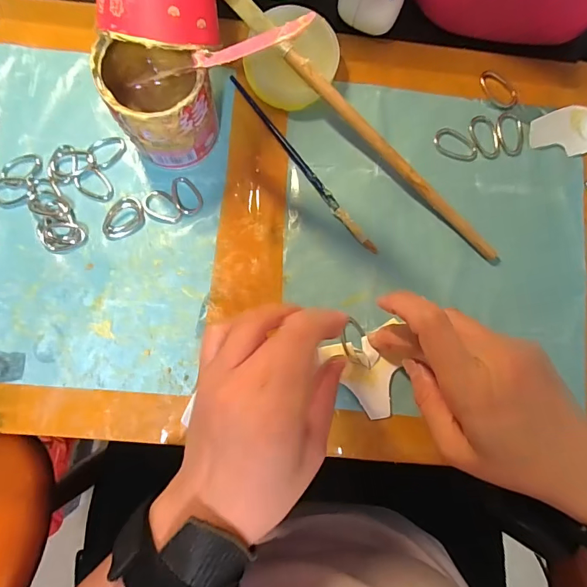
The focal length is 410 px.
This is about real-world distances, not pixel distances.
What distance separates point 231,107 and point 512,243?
0.233 metres

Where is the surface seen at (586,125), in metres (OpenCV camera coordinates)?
(0.231, -0.132, 0.323)

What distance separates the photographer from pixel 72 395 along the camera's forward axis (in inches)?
10.88

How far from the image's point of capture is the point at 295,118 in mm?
310

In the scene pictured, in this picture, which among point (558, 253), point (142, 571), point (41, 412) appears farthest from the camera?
point (558, 253)

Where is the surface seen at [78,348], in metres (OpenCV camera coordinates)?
(-0.147, 0.038, 0.281)

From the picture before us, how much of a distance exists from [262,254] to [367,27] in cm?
19.1

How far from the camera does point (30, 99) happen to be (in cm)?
29.3

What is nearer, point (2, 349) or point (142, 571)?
point (142, 571)

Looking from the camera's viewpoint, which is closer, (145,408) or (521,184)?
(145,408)

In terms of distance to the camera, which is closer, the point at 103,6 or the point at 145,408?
the point at 103,6

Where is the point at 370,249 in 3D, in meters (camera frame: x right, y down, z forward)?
(0.056, -0.032, 0.300)

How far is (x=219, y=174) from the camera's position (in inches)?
11.85

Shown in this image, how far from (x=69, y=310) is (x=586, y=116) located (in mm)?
417

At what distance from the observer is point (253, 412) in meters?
0.188

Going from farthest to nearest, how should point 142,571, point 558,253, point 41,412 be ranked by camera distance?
1. point 558,253
2. point 41,412
3. point 142,571

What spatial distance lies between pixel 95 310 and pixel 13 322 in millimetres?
55

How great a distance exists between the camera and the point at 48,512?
36.3cm

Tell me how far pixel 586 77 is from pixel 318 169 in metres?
0.236

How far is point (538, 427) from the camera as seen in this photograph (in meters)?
0.212

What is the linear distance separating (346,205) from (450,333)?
131 millimetres

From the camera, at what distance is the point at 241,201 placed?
0.974 ft

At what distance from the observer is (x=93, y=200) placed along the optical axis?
11.50 inches
